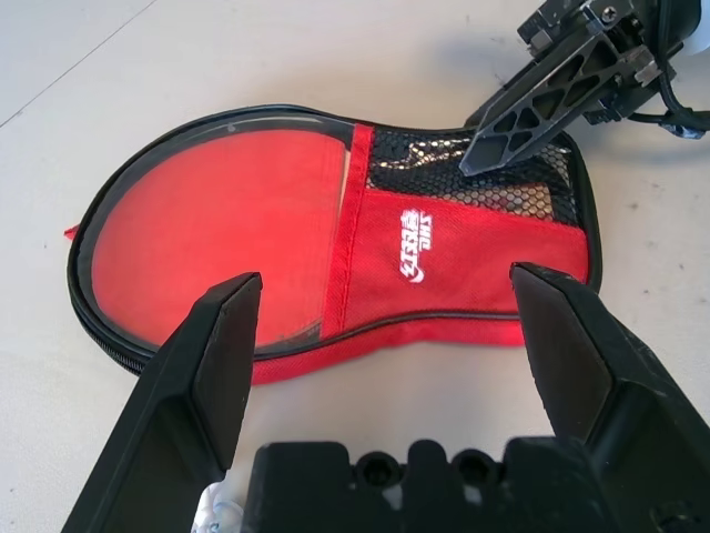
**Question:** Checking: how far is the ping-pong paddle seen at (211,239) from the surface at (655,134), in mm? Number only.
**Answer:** 271

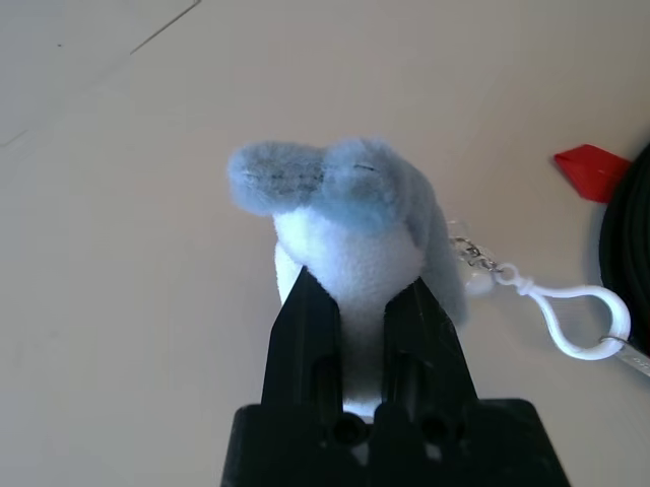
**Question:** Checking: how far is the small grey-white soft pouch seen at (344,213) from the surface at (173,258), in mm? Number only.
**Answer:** 146

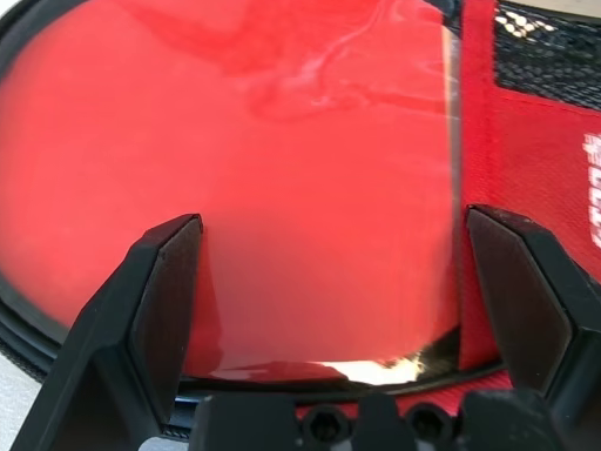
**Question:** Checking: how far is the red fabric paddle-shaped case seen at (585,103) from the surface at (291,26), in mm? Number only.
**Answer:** 99

